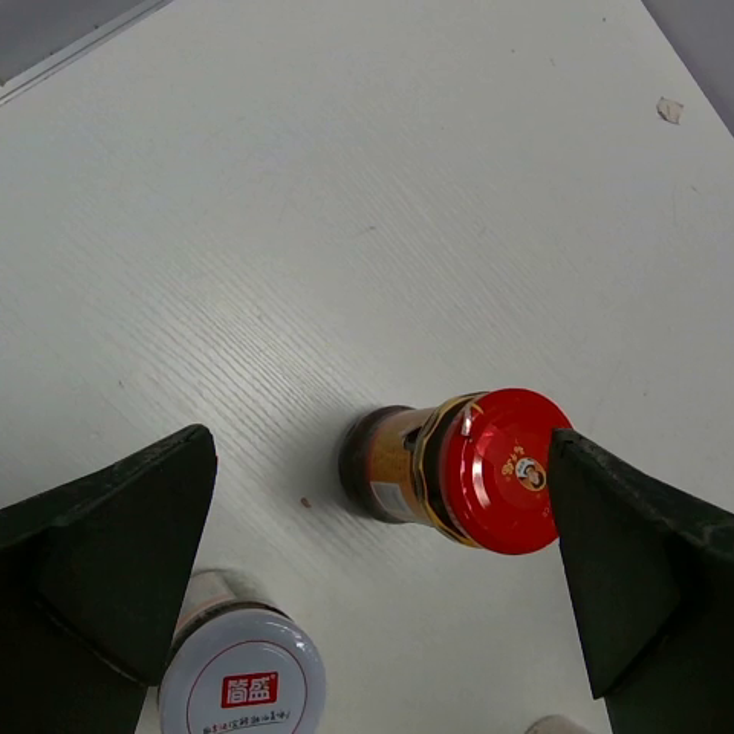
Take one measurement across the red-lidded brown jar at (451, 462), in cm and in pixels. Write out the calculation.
Physical span ≈ 5.5 cm
Edge pixels: (443, 532), (459, 397)
Span in the image = √((459 - 443)² + (532 - 397)²) = 136 px
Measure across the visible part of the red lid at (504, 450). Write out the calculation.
Physical span ≈ 6.2 cm
Edge pixels: (493, 549), (511, 389)
Span in the image = √((511 - 493)² + (549 - 389)²) = 161 px
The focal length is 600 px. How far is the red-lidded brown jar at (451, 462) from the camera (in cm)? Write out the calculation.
Distance = focal length × physical span / span in the image = 600 × 5.5 / 136 = 24.3 cm
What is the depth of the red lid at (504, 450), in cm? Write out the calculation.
Distance = focal length × physical span / span in the image = 600 × 6.2 / 161 = 23.1 cm
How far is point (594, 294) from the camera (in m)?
0.443
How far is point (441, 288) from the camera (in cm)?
38.7
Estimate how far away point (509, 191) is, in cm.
42.1
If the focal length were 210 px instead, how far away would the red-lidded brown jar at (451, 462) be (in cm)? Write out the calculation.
Distance = focal length × physical span / span in the image = 210 × 5.5 / 136 = 8.5 cm
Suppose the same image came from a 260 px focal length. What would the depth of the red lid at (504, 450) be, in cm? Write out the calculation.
Distance = focal length × physical span / span in the image = 260 × 6.2 / 161 = 10.0 cm
